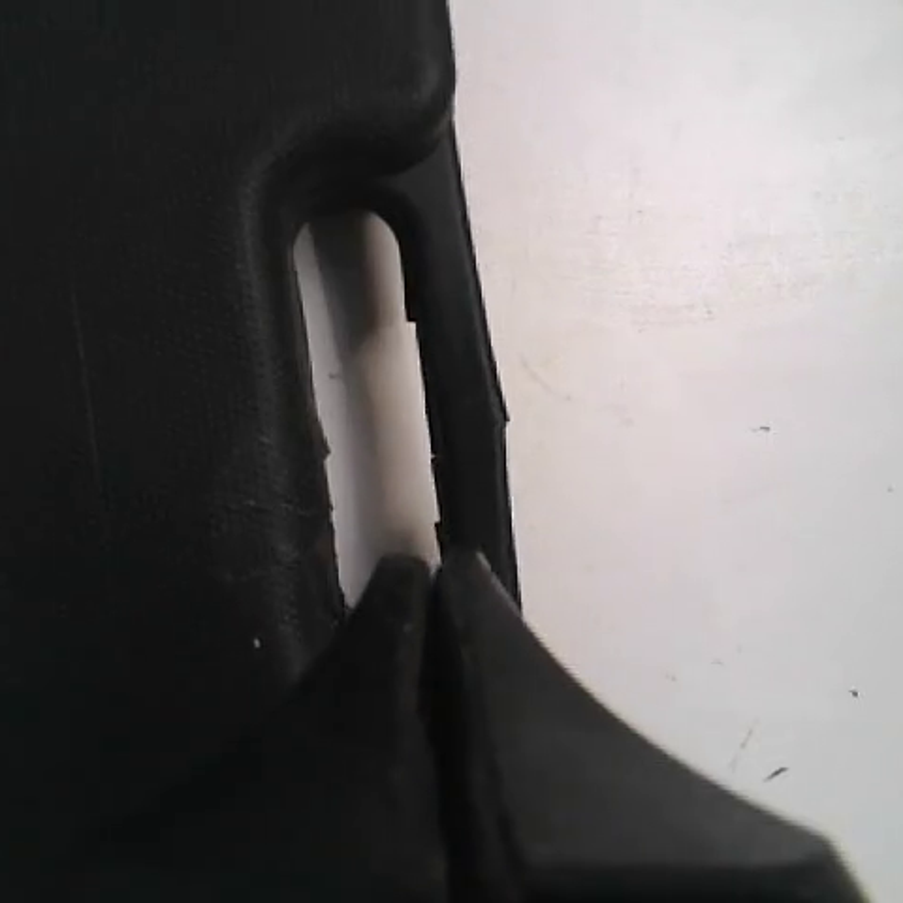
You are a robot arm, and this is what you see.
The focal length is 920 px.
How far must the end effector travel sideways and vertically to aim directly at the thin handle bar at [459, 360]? Right by 0.4 centimeters, up by 1.9 centimeters.
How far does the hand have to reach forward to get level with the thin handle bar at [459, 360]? 6.7 centimeters.
